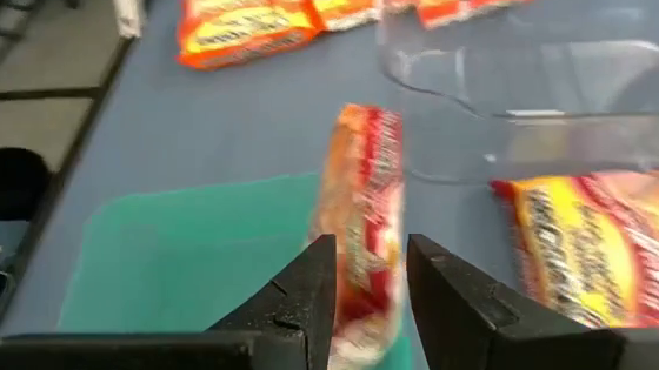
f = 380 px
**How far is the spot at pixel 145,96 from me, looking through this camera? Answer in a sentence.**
I'd estimate 39.6 cm.

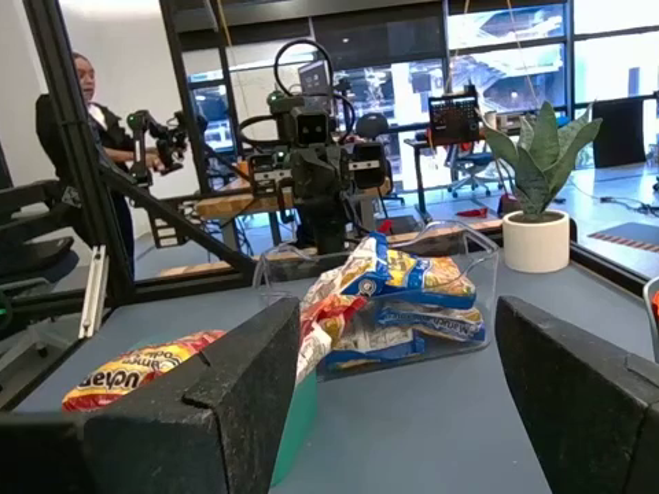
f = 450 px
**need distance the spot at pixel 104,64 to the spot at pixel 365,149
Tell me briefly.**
Close to 297.1 cm.

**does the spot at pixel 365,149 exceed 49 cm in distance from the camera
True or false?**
True

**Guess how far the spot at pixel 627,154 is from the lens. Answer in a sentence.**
That's 439.2 cm.

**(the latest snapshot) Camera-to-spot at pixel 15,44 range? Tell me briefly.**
308.4 cm.

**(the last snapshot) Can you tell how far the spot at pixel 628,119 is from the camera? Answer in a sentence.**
That's 427.6 cm.

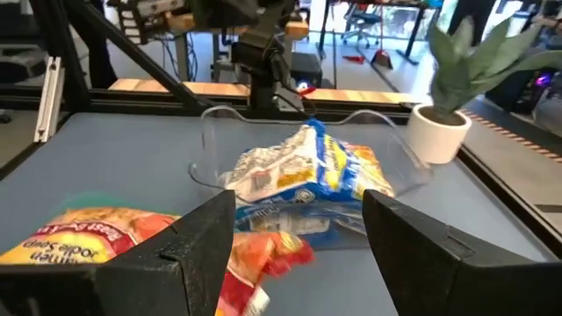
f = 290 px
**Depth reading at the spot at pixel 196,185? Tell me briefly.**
Depth: 41.1 cm.

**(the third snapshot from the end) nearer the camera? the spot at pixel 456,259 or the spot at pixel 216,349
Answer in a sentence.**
The spot at pixel 216,349 is closest.

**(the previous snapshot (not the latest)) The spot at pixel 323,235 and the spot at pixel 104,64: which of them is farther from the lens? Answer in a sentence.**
The spot at pixel 104,64 sits farther back.

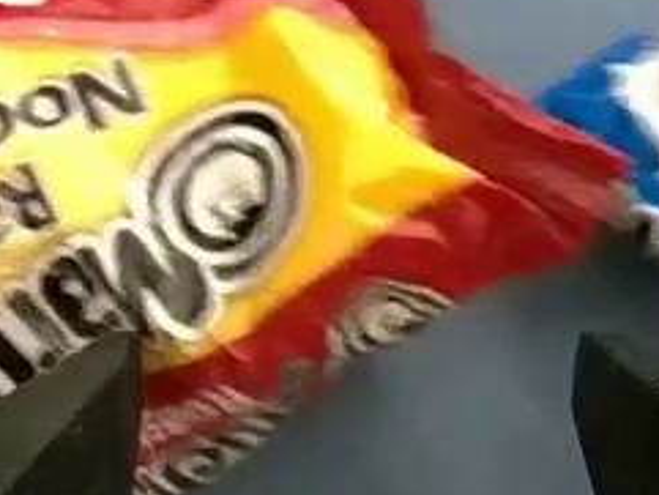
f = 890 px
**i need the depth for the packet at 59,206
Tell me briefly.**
Looks like 10.7 cm.

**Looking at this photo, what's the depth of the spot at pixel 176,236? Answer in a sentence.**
It's roughly 10.5 cm from the lens.

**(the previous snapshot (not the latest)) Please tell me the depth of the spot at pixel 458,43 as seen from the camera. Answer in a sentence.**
It's about 42.5 cm away.

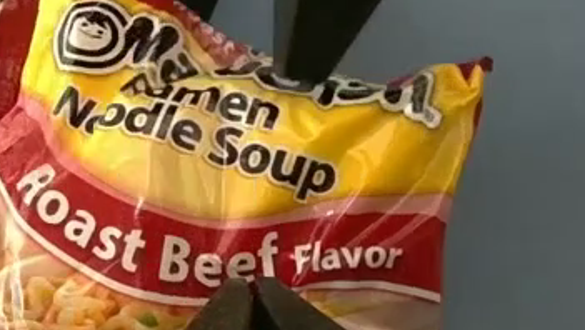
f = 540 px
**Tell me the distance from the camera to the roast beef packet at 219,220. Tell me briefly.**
10.1 cm.

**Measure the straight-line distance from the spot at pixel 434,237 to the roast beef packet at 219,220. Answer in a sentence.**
The distance is about 4.1 cm.

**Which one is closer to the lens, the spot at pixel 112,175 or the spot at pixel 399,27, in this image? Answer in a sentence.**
The spot at pixel 112,175 is closer.

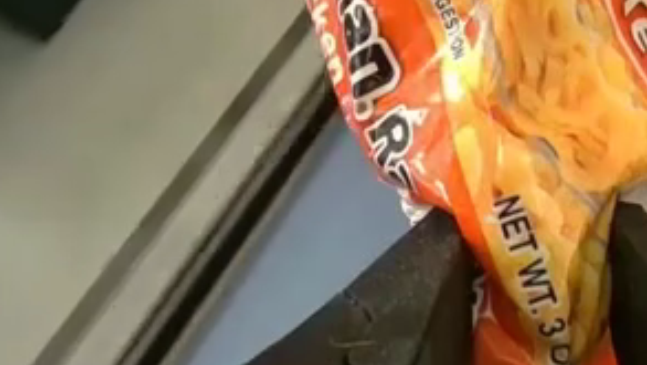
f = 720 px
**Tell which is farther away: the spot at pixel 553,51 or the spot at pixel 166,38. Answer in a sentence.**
The spot at pixel 166,38 is further.

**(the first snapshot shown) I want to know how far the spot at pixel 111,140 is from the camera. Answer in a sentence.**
It's about 37.1 cm away.

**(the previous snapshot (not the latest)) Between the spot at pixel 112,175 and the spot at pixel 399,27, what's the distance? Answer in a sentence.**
I get 9.3 cm.

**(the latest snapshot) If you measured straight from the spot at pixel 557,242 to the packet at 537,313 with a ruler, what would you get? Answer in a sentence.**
It's about 0.9 cm.

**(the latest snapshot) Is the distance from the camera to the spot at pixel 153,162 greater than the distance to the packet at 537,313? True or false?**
True

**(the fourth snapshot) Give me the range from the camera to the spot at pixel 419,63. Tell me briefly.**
Roughly 10.7 cm from the viewpoint.

